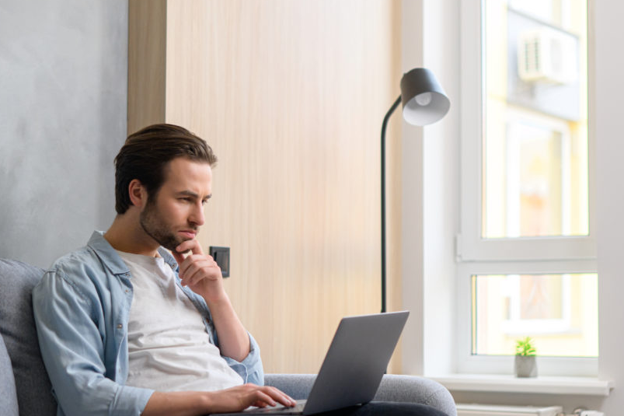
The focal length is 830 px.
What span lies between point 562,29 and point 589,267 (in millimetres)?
1001

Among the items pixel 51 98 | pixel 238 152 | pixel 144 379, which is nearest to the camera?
pixel 144 379

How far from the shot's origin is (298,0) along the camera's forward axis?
113 inches

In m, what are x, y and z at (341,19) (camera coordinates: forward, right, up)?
(3.12, 0.11, 0.70)

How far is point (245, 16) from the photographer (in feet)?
8.45

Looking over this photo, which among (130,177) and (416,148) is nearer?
(130,177)

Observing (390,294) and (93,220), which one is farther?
(390,294)

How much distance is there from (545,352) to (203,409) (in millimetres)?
2133

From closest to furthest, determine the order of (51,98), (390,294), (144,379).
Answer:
1. (144,379)
2. (51,98)
3. (390,294)

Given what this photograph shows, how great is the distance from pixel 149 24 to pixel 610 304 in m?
1.89

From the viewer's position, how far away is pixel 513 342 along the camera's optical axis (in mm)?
3400

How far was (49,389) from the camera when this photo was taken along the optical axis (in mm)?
1554

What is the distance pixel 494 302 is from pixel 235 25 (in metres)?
1.65

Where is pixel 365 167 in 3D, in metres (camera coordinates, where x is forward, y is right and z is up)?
(3.22, 0.21, 0.16)

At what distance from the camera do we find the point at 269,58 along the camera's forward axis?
8.77 feet

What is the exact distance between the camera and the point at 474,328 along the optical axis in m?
3.47

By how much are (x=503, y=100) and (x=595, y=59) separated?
45 centimetres

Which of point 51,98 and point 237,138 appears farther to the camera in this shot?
point 237,138

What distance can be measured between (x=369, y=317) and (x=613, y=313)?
1.67 m

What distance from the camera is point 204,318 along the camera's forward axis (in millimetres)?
1871

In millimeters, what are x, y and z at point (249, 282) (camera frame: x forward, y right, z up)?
(2523, -188, -226)

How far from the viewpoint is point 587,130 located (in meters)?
3.36

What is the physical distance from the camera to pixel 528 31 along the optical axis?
352 cm
